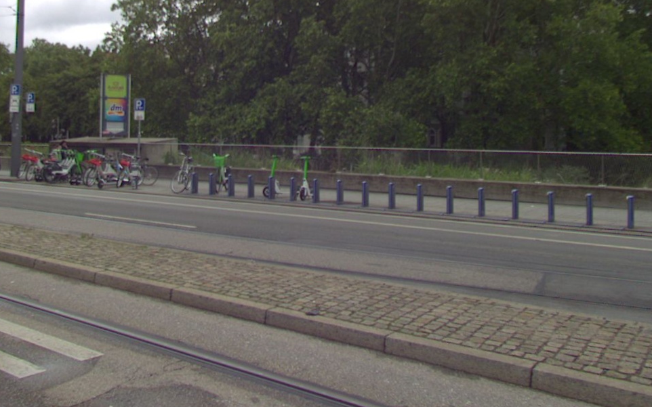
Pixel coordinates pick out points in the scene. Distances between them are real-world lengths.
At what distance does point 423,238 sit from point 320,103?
3582cm

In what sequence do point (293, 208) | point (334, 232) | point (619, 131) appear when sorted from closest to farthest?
point (334, 232)
point (293, 208)
point (619, 131)

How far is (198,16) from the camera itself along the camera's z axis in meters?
55.2

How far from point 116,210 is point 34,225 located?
3.17 meters

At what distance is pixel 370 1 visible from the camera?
44154mm

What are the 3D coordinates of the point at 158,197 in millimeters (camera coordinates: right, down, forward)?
(-4752, -126, 18926)

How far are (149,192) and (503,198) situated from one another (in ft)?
33.6

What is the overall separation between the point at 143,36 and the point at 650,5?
3789 centimetres

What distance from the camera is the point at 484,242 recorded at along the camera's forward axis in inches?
435

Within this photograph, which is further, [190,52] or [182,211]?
[190,52]

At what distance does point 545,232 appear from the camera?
42.6 feet

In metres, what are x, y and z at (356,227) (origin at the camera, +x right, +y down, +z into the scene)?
(0.51, 0.41, 12.73)

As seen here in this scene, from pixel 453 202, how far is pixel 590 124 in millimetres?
25682

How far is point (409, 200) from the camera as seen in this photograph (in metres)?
19.2

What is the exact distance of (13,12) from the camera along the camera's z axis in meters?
23.5

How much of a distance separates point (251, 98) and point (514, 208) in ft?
131

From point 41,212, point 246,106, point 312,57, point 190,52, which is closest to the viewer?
point 41,212

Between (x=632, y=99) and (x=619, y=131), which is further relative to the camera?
(x=632, y=99)

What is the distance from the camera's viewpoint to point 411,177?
67.9 ft

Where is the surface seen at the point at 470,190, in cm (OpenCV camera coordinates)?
(394, -40, 1986)

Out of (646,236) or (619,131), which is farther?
(619,131)

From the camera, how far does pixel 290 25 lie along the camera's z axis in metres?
48.4

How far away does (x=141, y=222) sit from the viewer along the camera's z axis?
11500mm
